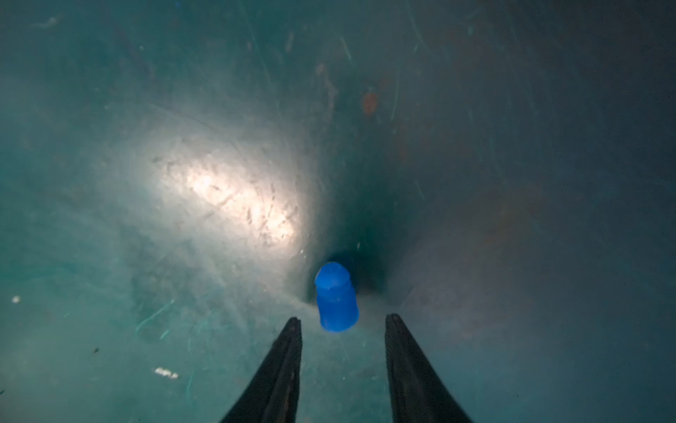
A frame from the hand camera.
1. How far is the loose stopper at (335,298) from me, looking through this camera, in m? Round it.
0.09
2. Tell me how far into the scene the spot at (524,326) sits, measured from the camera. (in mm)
105
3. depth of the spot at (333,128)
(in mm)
85
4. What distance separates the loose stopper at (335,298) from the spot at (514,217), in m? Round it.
0.07
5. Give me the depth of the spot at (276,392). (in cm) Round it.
7
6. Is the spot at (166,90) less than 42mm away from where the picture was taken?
no
